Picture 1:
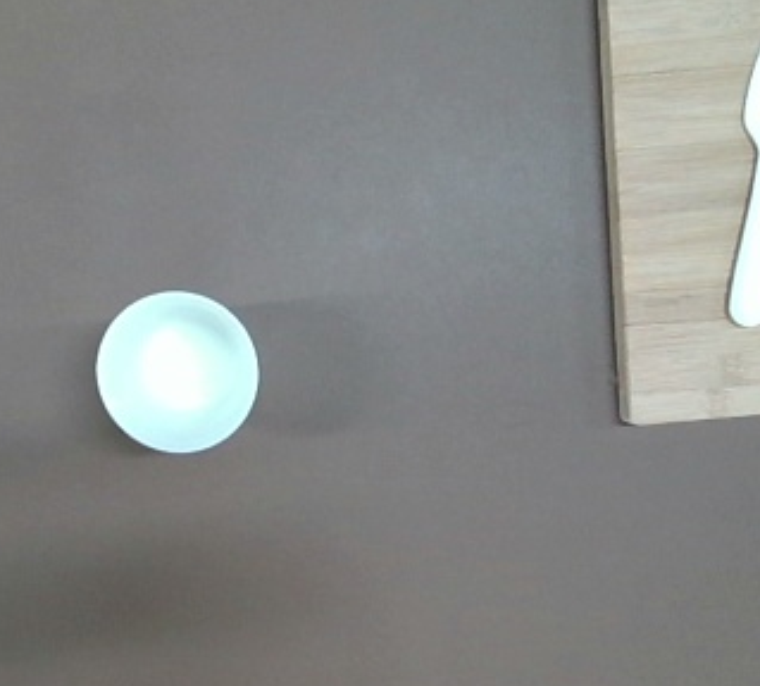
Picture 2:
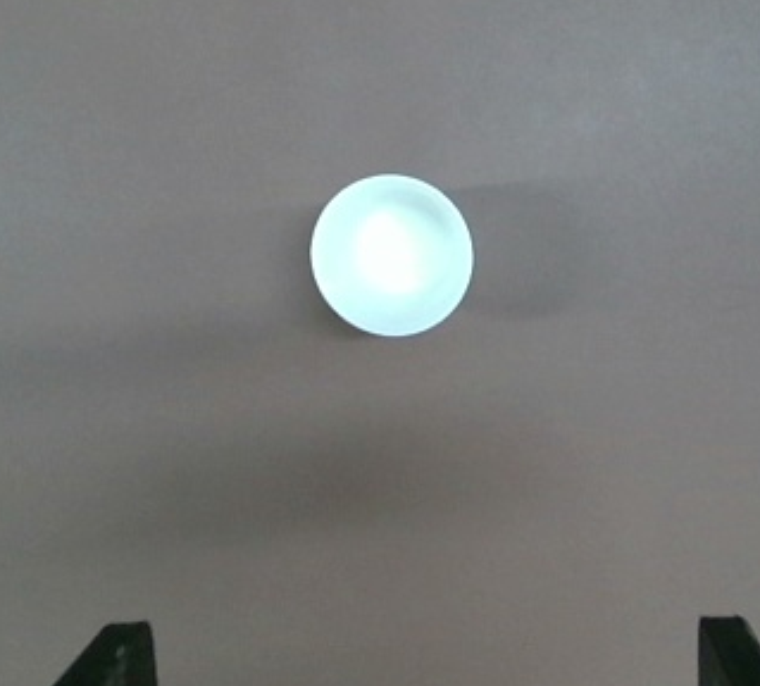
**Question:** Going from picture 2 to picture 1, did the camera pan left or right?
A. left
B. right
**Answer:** B

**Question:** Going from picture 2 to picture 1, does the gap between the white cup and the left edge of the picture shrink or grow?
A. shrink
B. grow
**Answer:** A

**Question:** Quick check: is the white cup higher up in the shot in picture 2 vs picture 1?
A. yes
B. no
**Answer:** A

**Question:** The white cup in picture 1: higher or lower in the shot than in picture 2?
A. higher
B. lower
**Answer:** B

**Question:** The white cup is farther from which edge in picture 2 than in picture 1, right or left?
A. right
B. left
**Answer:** B

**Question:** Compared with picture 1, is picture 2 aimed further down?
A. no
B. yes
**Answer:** B

